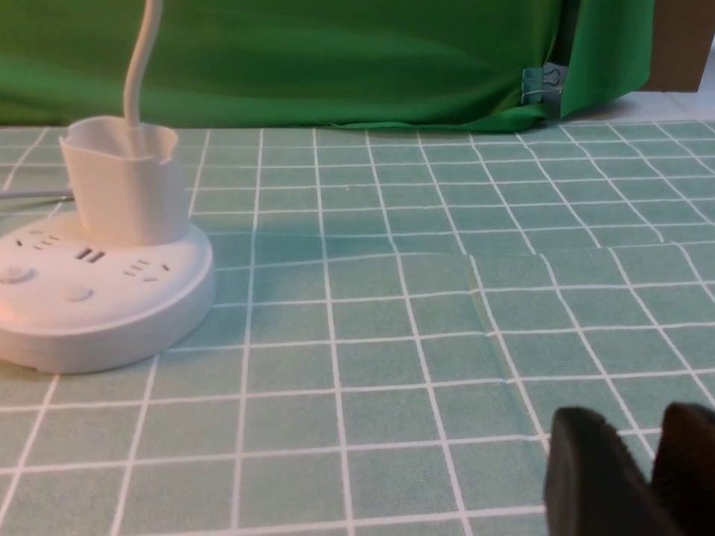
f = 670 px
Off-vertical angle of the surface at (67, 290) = 88 degrees
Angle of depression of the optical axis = 35 degrees
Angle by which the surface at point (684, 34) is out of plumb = 2 degrees
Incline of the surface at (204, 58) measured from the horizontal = 89 degrees
